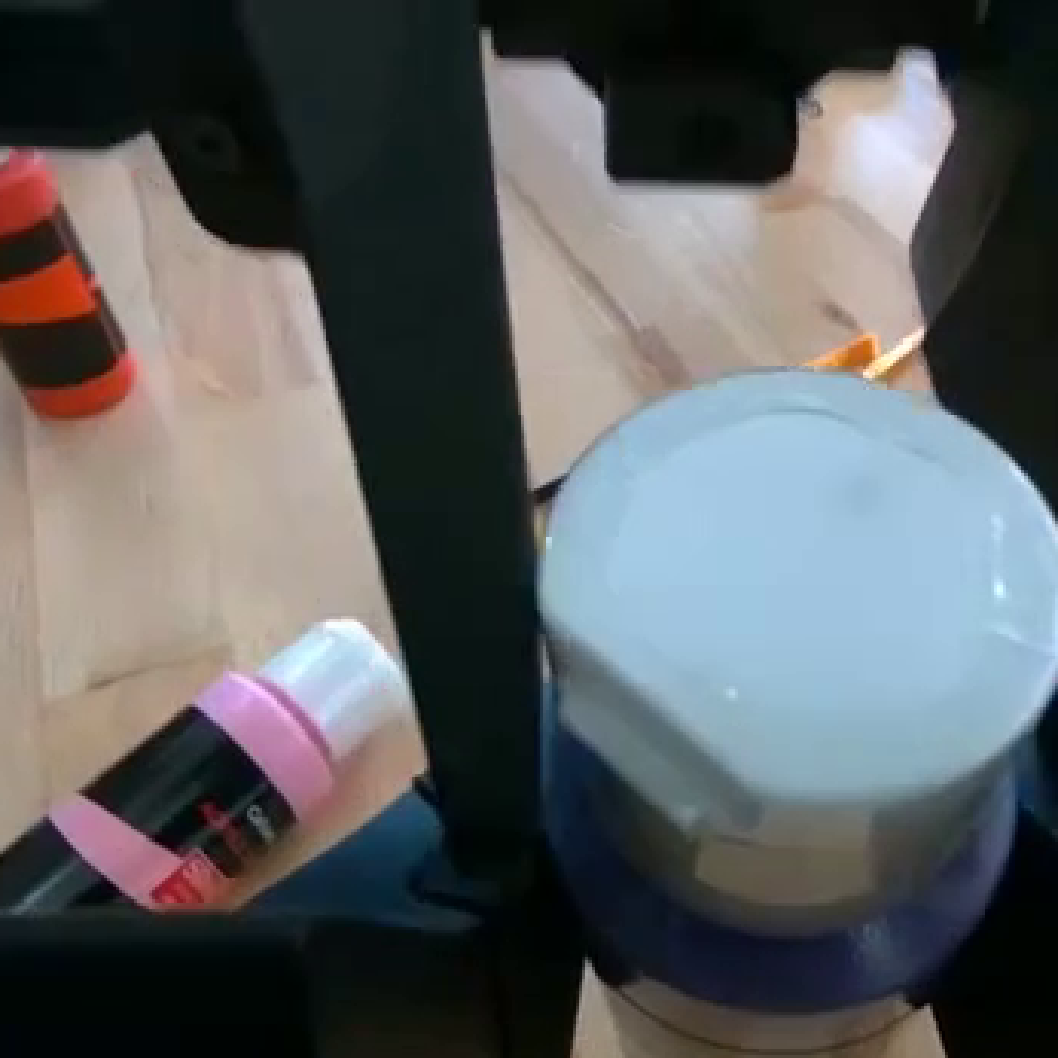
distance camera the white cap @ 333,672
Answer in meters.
About 0.213 meters from the camera.

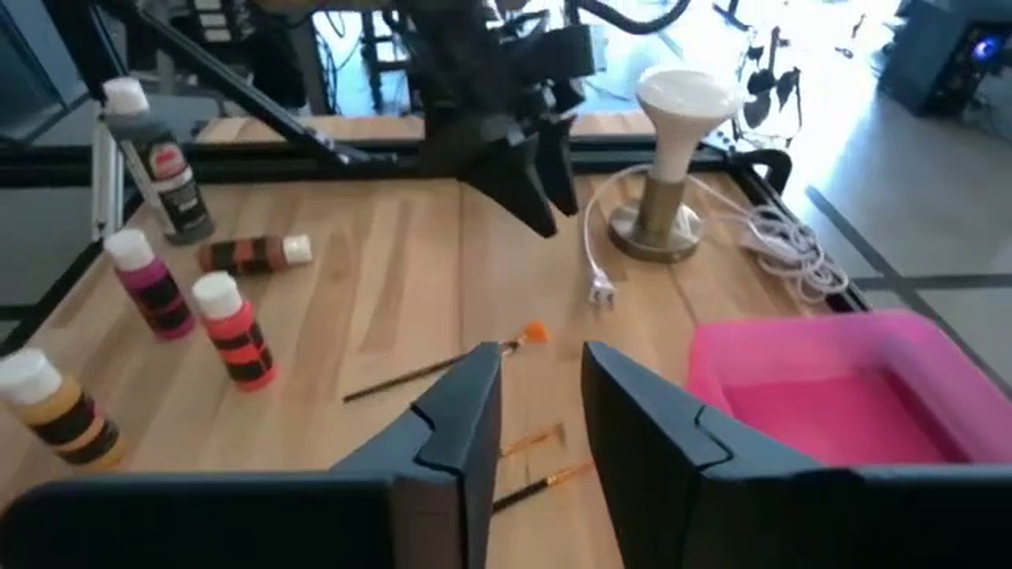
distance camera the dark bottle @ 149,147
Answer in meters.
About 0.469 meters from the camera.

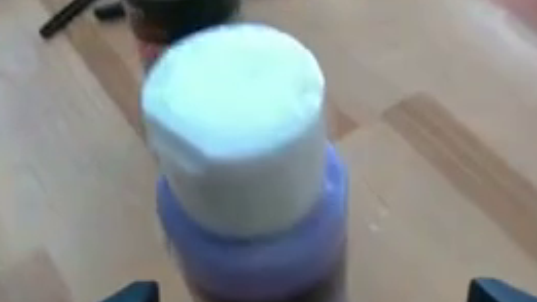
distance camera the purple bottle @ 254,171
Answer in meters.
About 0.093 meters from the camera.

